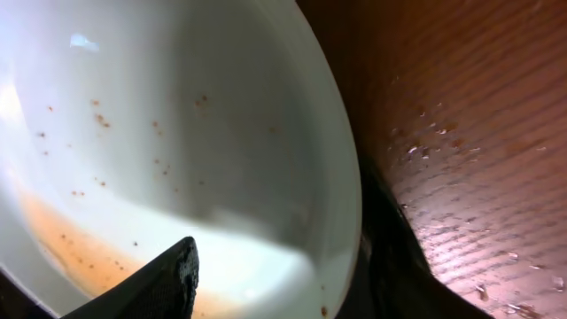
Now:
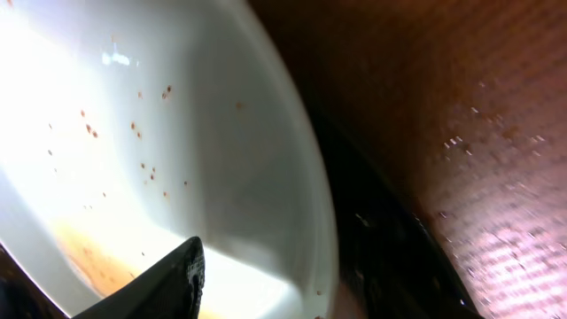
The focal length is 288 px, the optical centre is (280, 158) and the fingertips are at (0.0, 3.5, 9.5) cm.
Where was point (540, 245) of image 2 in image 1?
[473, 229]
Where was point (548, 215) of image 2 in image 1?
[480, 207]
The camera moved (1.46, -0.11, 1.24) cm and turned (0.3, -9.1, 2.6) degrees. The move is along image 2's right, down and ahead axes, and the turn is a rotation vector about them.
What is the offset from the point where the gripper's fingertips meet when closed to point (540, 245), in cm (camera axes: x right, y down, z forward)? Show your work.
Match in image 1: (473, 229)
Lens distortion: small
Corrected for the turn = (473, 229) rotated by (-0.3, 9.1, -2.6) degrees = (552, 229)
Disparity in y = 229 - 245 = -16 px
Pixels from centre = 229 - 158 = 71 px
Depth = (focal length × move down - pixels from centre × move ahead) / disparity = (288 × (-0.11) - 71 × 1.24) / (-16) = (-31.68 - 88.04) / (-16) = -119.72 / (-16) = 7.5 cm
Right of the camera = (x - centre x) × depth / focal length = (540 - 280) × 7.5 / 288 = 6.8 cm
Down from the camera = (y - centre y) × depth / focal length = (245 - 158) × 7.5 / 288 = 2.3 cm
From the fingertips = (right, down, depth) - fingertips = (6.8, 2.3, 7.5) - (0.0, 3.5, 9.5) = (6.8, -1.2, -2.0) cm
Between the fingers? no
